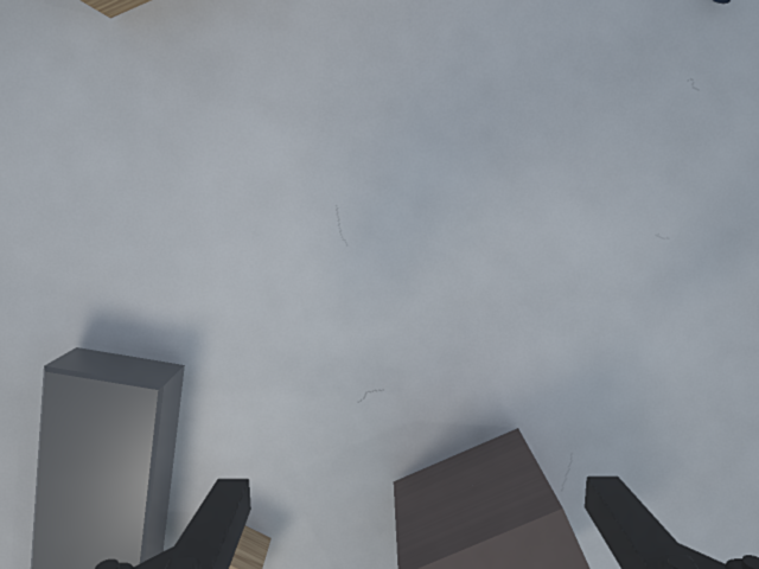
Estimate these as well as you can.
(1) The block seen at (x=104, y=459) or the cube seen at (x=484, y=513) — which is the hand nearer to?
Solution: the cube
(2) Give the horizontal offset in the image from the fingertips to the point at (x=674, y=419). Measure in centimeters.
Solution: 11cm to the right
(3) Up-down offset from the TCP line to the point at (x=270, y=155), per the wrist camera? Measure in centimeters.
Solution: 9cm up
